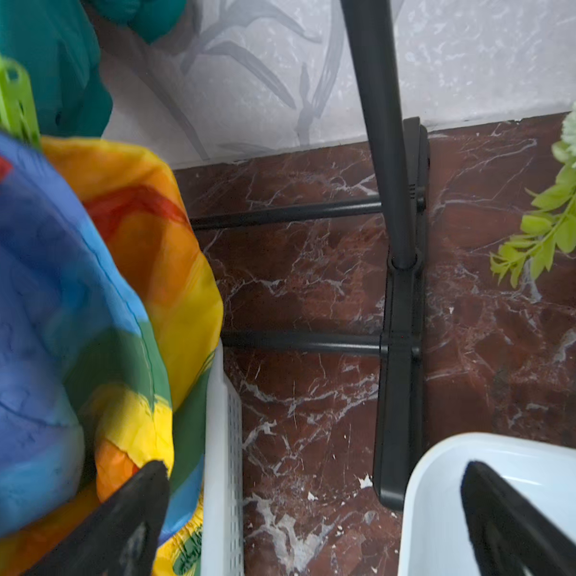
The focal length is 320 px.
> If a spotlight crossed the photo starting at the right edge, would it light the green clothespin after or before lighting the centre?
after
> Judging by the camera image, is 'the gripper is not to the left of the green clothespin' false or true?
true
